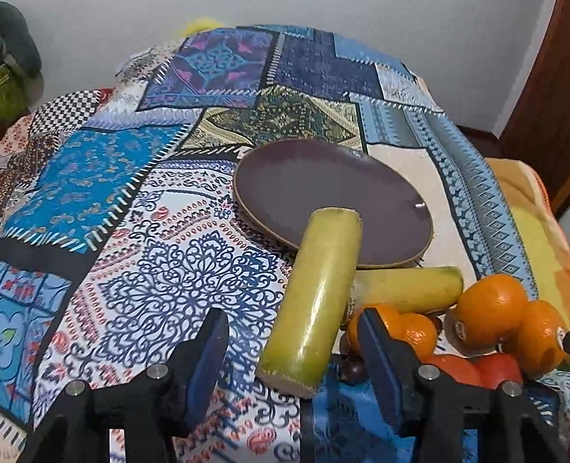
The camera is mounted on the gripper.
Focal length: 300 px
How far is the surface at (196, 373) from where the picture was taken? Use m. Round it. Roughly 0.08 m from the viewpoint.
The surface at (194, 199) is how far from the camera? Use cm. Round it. Looks like 25 cm.
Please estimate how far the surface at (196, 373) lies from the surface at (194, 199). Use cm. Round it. Just about 20 cm.
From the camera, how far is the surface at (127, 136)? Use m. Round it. It's about 0.36 m away.
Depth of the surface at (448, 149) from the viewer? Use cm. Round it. The surface at (448, 149) sits about 37 cm away.
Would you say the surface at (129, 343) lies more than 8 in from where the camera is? Nope
